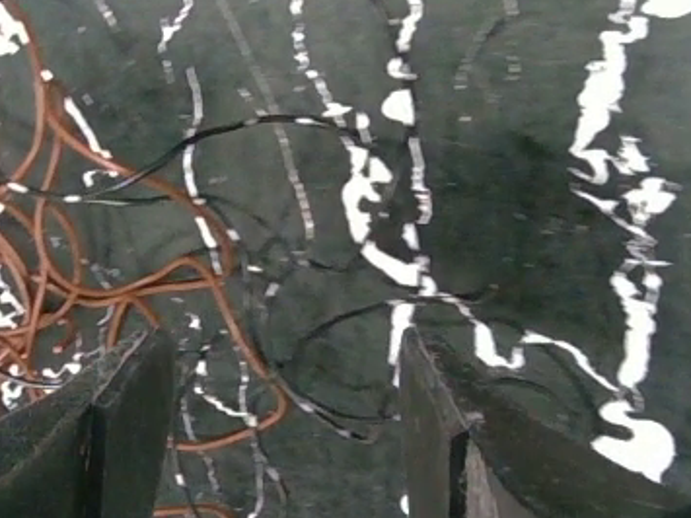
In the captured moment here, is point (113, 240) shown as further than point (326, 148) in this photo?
Yes

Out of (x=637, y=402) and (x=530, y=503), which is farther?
(x=637, y=402)

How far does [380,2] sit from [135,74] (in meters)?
0.065

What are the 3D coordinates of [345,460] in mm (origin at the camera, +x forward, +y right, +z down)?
(222, 0, 53)

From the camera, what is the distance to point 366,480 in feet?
0.726

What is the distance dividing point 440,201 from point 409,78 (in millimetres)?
27

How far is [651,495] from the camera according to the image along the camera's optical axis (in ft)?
0.253

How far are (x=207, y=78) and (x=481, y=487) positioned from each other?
138mm

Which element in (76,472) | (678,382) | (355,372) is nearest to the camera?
(76,472)

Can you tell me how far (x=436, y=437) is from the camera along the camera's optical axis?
101mm

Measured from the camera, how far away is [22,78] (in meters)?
0.213

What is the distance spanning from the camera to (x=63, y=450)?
0.290ft

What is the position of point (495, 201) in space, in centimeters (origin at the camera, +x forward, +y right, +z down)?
(18.0, 3.2, -1.2)

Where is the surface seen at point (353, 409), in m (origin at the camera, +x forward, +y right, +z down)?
(0.214, 0.002, 0.038)

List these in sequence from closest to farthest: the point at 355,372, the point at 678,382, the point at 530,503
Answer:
1. the point at 530,503
2. the point at 678,382
3. the point at 355,372

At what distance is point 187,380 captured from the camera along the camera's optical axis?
0.229 meters

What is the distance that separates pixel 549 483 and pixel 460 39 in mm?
112

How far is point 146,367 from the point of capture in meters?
0.124

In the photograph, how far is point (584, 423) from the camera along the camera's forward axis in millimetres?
192

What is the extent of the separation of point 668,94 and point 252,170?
92 mm

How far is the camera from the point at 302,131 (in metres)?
0.190

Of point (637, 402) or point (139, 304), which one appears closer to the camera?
point (637, 402)

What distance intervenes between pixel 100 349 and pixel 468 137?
4.95 inches
